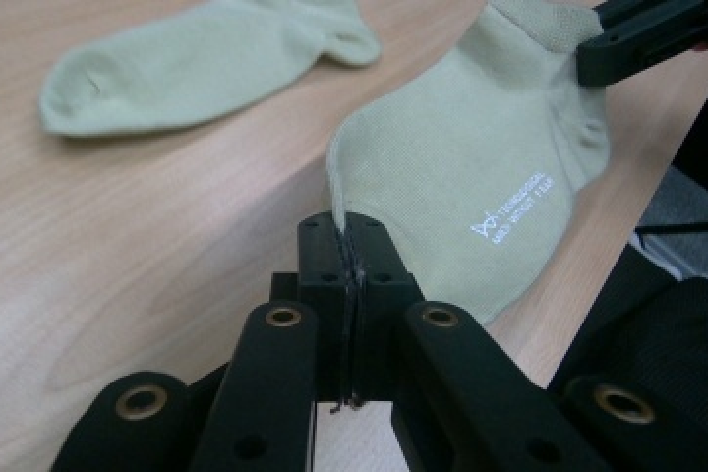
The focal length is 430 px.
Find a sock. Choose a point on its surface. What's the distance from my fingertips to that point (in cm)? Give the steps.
Where the fingertips would meet: at (333, 264), depth: about 11.4 cm
Sock: at (467, 156), depth: about 15.8 cm
Ahead = object depth - fingertip depth = 15.8 - 11.4 = 4.4 cm
Right of the fingertips: about 5.3 cm
Down from the fingertips: about -3.7 cm
Total distance = sqrt(ahead^2 + right^2 + down^2) = sqrt(4.4^2 + 5.3^2 + (-3.7)^2) = 7.8 cm
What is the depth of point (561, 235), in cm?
14.2
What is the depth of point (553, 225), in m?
0.142
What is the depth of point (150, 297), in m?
0.154
